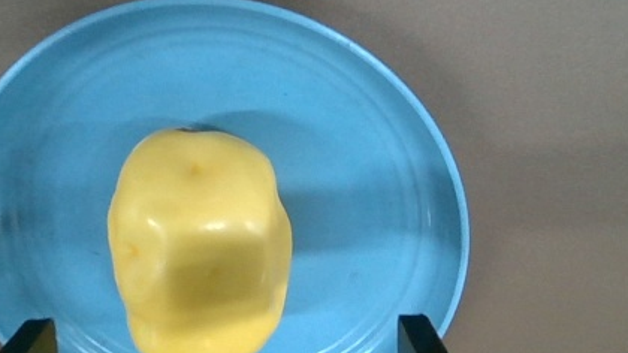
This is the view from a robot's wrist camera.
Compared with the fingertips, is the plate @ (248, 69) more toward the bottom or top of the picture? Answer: top
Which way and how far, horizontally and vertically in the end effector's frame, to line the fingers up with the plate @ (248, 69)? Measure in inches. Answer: right by 0.2, up by 2.8
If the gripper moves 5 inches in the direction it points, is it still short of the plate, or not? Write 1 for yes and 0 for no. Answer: 0
